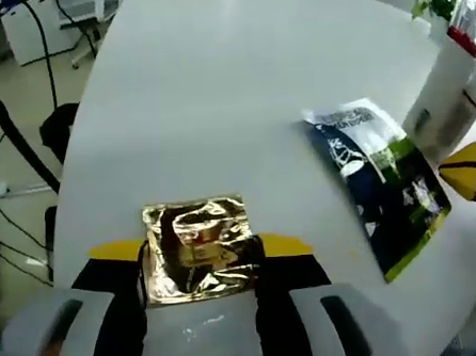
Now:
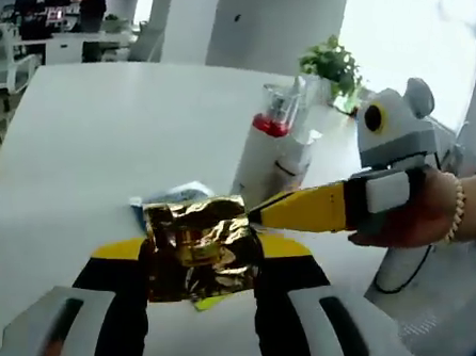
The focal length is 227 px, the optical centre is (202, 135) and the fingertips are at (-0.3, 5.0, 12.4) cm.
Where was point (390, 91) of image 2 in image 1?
out of view
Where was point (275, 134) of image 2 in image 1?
[472, 53]
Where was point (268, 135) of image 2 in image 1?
[466, 53]
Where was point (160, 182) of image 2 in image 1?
[309, 101]
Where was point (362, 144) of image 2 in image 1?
out of view
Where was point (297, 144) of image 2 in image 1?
out of view
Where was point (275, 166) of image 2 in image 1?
[463, 95]
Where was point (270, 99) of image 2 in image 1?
[463, 9]
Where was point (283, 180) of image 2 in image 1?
[467, 114]
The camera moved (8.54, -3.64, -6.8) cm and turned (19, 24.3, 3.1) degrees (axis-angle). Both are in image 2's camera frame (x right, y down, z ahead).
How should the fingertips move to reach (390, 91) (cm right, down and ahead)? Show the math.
Same point in image 1: out of view, so can't triangulate
Estimated depth: about 14.2 cm
Right of the camera: about 16.1 cm
Down from the camera: about -3.8 cm
From the fingertips = (right, down, depth) - fingertips = (16.1, -3.8, 14.2) - (-0.3, 5.0, 12.4) = (16.4, -8.8, 1.8) cm
Between the fingers? no
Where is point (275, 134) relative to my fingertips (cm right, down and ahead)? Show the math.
Same point in image 1: (472, 53)
Lens distortion: too large to triangulate
Estimated depth: about 23.3 cm
Right of the camera: about 7.8 cm
Down from the camera: about -0.1 cm
From the fingertips = (right, down, depth) - fingertips = (7.8, -0.1, 23.3) - (-0.3, 5.0, 12.4) = (8.1, -5.1, 10.9) cm
Between the fingers? no
